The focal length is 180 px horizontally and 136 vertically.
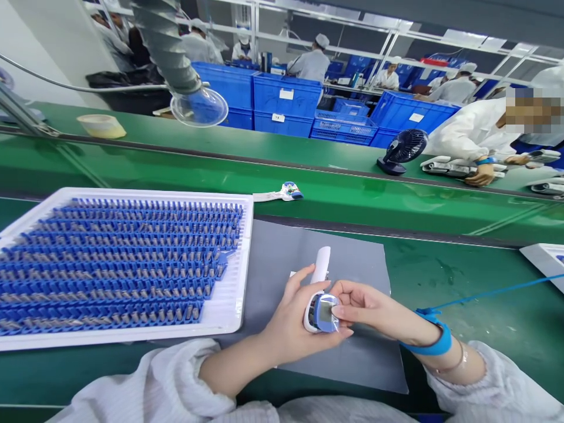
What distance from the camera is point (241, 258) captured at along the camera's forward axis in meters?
0.32

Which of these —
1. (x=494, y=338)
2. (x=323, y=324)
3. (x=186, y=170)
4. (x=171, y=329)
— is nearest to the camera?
(x=323, y=324)

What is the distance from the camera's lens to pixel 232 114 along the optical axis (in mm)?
1749

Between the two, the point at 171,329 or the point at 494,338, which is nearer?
the point at 171,329

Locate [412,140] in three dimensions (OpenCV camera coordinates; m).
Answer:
(0.456, -0.327, 0.614)

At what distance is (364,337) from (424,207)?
4.301ft

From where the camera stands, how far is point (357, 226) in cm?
46.0

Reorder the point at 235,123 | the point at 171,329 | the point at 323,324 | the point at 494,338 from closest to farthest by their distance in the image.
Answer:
the point at 323,324 → the point at 171,329 → the point at 494,338 → the point at 235,123

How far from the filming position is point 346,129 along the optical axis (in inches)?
68.80

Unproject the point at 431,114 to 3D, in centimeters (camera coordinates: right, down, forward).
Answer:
(129.4, -111.1, 150.8)

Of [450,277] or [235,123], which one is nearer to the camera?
[450,277]

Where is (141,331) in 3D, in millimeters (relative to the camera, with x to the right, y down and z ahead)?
(-176, 201, 237)

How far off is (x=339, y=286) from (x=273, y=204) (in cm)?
33.6

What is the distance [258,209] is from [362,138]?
1.85 meters

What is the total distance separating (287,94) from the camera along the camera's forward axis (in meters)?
1.50

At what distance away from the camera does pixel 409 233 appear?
45.9 centimetres

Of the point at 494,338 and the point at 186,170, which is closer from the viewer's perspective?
the point at 494,338

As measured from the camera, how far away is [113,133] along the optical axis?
2.316ft

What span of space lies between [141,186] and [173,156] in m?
0.28

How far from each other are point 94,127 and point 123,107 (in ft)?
5.13

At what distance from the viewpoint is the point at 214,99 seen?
2.025ft

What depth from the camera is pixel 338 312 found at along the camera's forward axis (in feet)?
0.67

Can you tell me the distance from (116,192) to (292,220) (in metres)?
0.40
